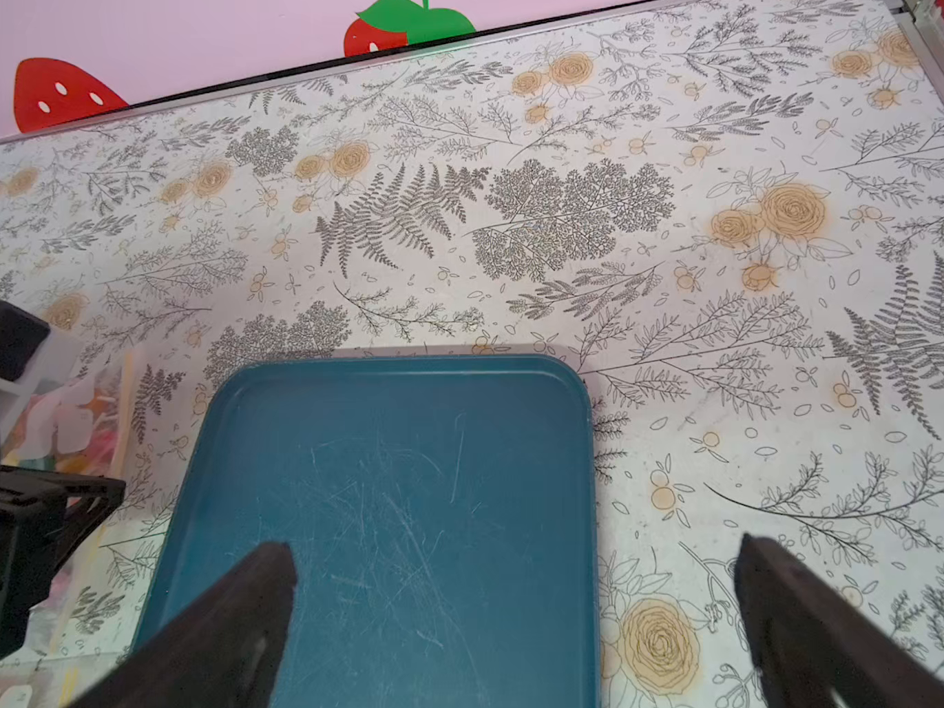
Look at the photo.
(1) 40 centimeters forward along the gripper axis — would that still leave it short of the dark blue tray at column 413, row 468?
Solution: no
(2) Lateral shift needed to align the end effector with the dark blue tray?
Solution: 6.4 centimeters to the left
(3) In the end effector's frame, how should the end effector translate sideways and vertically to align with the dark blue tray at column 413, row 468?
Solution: 6.4 centimeters to the left, then 12.5 centimeters down
